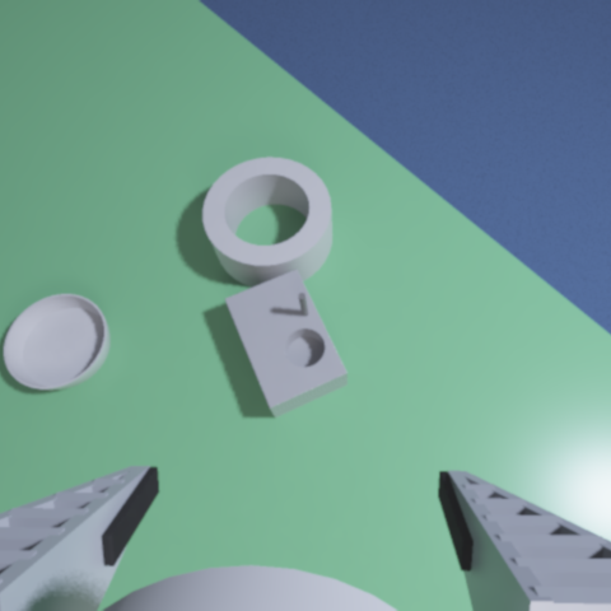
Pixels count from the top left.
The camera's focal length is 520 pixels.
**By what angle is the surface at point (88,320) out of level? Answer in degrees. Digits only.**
1

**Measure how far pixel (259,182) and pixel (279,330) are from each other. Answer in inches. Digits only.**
6

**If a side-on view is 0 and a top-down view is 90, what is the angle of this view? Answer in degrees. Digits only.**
66

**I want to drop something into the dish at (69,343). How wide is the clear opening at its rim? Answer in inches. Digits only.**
3

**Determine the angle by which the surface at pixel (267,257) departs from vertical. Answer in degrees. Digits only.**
89

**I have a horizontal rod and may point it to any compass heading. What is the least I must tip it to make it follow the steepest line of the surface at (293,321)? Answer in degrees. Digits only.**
0

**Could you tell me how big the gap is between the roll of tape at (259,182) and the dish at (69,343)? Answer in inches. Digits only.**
4

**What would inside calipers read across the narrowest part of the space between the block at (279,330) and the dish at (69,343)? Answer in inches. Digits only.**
4

